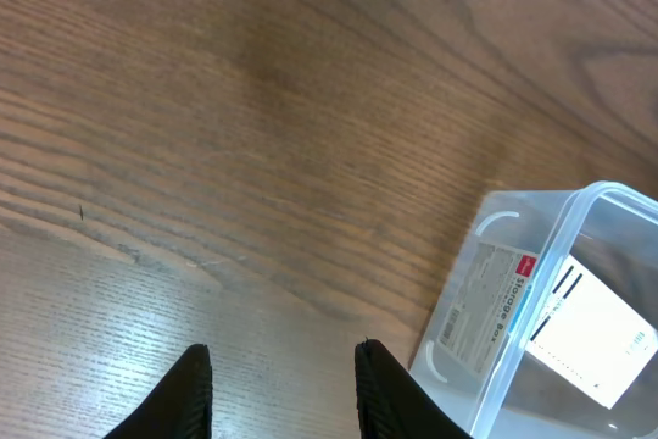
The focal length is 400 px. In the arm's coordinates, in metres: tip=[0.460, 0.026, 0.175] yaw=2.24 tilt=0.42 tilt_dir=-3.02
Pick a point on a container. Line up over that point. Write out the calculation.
Container: at (600, 223)
Spot straight below the gripper: (242, 243)
Offset right in the image: about 0.296 m
Offset up in the image: about 0.010 m
Image right, in the arm's axes = (cos(yaw), sin(yaw)) = (cos(2.24), sin(2.24)) = (-0.620, 0.784)
Image up, in the arm's axes = (-sin(yaw), cos(yaw)) = (-0.784, -0.620)
Move = offset right * image right + offset up * image up = 0.296 * (-0.620, 0.784) + 0.010 * (-0.784, -0.620) = (-0.191, 0.226) m
New position = tip + move = (0.460, 0.026) + (-0.191, 0.226) = (0.269, 0.252) m
Length of the move = sqrt((-0.191)^2 + 0.226^2) = 0.296 m
Already lined up (within 0.02 m)? 0.296 >= 0.02, so no
